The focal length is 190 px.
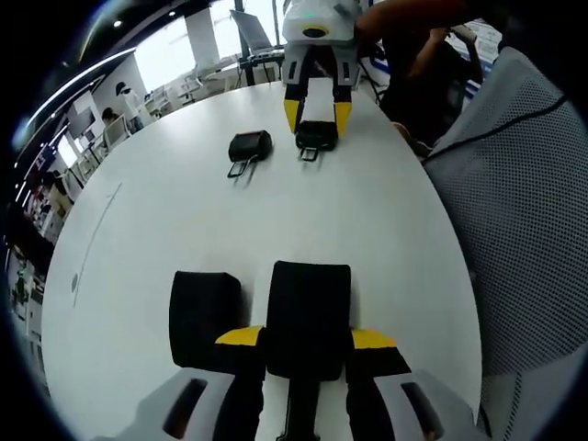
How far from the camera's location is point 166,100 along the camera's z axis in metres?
2.483

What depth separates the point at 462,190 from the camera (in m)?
0.157

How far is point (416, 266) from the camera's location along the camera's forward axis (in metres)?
0.147

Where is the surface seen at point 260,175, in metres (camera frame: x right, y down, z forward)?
(-0.049, -0.068, 0.216)

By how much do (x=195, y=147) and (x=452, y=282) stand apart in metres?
0.404

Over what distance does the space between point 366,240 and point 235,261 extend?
0.379 feet

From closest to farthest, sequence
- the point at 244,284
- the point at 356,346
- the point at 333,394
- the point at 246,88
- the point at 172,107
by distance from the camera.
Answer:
the point at 356,346 → the point at 333,394 → the point at 244,284 → the point at 246,88 → the point at 172,107

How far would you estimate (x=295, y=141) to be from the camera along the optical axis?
0.752 feet

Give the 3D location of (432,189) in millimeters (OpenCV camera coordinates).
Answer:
(154, -53, 190)

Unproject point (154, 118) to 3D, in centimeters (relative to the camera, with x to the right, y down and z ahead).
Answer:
(-295.1, -231.8, 251.0)

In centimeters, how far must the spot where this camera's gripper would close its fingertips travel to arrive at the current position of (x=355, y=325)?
3.8

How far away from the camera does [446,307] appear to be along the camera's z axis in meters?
0.125

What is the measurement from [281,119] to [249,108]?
115mm

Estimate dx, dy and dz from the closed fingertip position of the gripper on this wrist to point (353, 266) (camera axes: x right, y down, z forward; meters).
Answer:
(0.037, -0.032, 0.037)

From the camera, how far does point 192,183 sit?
0.225 m

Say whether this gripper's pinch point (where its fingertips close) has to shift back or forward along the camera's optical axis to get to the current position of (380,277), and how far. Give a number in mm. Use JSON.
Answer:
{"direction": "forward", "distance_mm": 31}

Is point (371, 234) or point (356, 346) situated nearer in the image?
point (356, 346)

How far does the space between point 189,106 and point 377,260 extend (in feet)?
2.271

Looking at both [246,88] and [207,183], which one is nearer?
[207,183]

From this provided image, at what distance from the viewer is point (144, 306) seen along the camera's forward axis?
0.456 ft

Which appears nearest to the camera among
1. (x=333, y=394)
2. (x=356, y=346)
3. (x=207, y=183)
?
(x=356, y=346)

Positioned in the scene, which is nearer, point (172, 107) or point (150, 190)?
point (150, 190)

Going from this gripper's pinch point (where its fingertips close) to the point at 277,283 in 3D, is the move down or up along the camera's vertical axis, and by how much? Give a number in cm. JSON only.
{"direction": "up", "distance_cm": 3.0}

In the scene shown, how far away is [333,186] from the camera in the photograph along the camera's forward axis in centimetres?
19.9

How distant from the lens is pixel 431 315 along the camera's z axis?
0.124 meters

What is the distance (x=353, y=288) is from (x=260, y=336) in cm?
8.2

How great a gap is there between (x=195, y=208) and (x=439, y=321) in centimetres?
27.0
